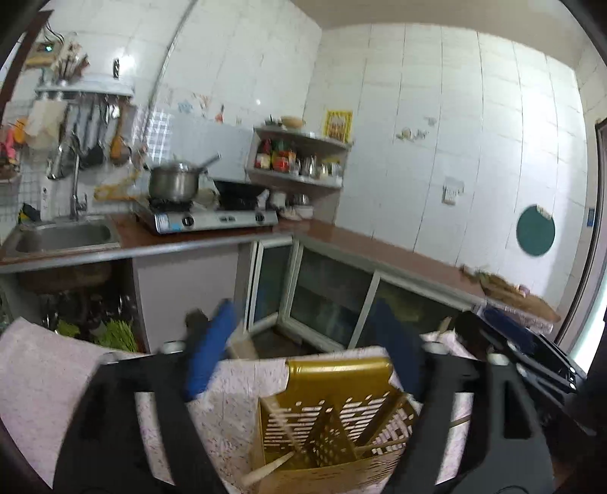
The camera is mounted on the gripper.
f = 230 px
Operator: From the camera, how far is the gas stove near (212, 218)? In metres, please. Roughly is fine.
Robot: 0.96 m
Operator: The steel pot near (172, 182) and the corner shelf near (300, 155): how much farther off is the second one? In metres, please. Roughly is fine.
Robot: 0.92 m
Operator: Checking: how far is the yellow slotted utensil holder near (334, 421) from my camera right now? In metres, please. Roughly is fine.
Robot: 0.18 m
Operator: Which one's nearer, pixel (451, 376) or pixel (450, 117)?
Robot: pixel (451, 376)
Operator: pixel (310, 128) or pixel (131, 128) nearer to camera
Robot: pixel (131, 128)
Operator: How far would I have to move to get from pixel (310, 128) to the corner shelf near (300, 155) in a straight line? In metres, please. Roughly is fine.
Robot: 0.34 m
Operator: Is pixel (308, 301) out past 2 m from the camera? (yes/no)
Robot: no
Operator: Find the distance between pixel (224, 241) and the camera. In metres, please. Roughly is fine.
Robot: 0.95 m
